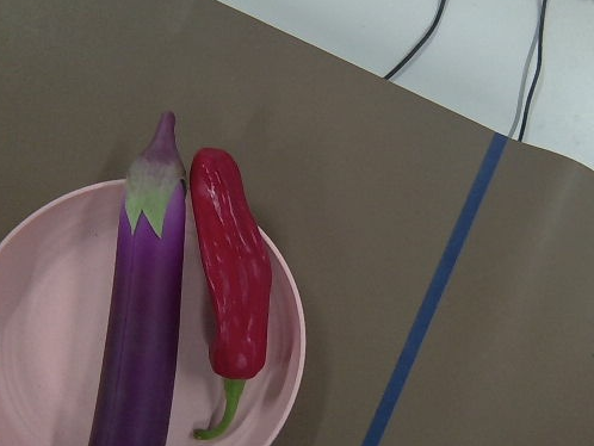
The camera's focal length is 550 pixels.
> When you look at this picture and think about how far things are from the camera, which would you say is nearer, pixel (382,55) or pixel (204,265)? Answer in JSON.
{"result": "pixel (204,265)"}
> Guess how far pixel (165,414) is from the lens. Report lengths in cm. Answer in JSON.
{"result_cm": 31.0}
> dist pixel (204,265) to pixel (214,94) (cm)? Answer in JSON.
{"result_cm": 12.6}
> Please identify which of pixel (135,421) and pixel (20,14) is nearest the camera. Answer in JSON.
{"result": "pixel (135,421)"}
